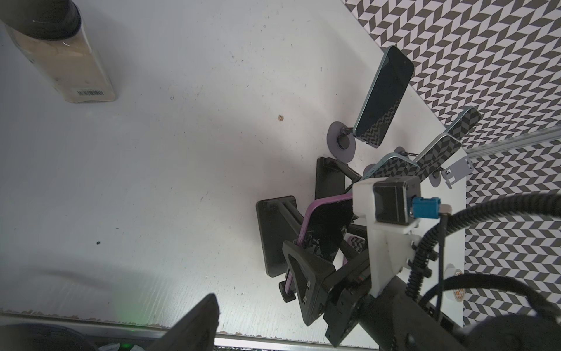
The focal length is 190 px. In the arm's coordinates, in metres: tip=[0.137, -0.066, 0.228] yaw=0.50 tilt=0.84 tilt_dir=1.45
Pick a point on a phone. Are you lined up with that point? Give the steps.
Phone: at (396, 68)
Where the gripper would land if it went straight down: (215, 256)
Gap right in the image ≈ 0.245 m
Gap up in the image ≈ 0.289 m
Image right, in the arm's axes = (cos(yaw), sin(yaw)) = (cos(0.50), sin(0.50)) = (0.878, 0.479)
Image up, in the arm's axes = (-sin(yaw), cos(yaw)) = (-0.479, 0.878)
Move = gap right × image right + gap up × image up = 0.245 × (0.878, 0.479) + 0.289 × (-0.479, 0.878) = (0.077, 0.371) m
New position = tip + move = (0.137, -0.066) + (0.077, 0.371) = (0.214, 0.305) m
Length of the move = √(0.077² + 0.371²) = 0.379 m
Lined up (within 0.02 m)? 0.379 ≥ 0.02, so no
